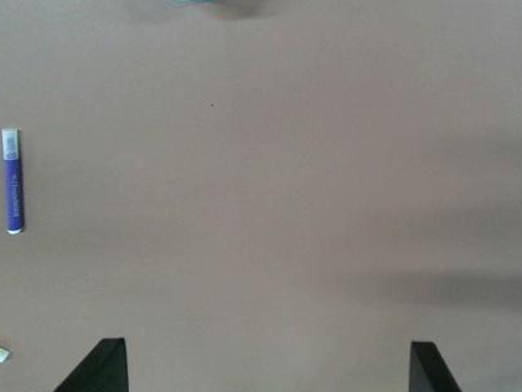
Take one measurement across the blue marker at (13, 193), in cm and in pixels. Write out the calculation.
True span ≈ 12.9 cm
Opposite edges: (10, 129), (15, 233)
Span in the image = √((15 - 10)² + (233 - 129)²) = 104 px
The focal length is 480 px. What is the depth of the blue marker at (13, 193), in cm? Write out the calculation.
Distance from the camera = focal length · true span / span in the image = 480 · 12.9 / 104 = 59.5 cm
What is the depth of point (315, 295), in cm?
61.3
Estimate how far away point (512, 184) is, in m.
0.564
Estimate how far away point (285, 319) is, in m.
0.625
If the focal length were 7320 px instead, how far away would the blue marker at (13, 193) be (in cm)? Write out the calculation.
Distance from the camera = focal length · true span / span in the image = 7320 · 12.9 / 104 = 908.0 cm
